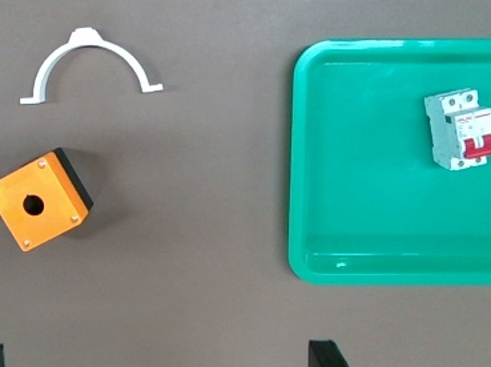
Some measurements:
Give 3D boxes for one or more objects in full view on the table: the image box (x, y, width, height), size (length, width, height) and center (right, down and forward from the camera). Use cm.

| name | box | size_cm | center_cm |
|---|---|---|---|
| white plastic arch handle | [20, 28, 144, 77] | [14.4, 7.0, 2.1] | [-16.3, -12.5, 52.5] |

